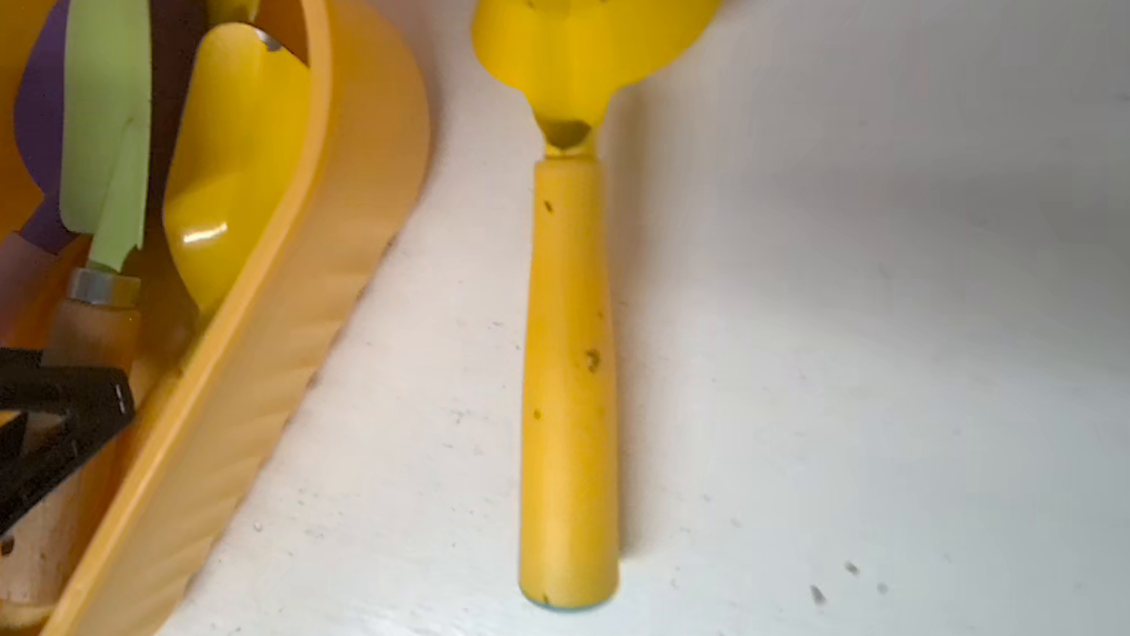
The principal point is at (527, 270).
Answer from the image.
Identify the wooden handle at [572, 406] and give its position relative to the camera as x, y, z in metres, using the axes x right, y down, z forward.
(0.008, 0.030, 0.172)
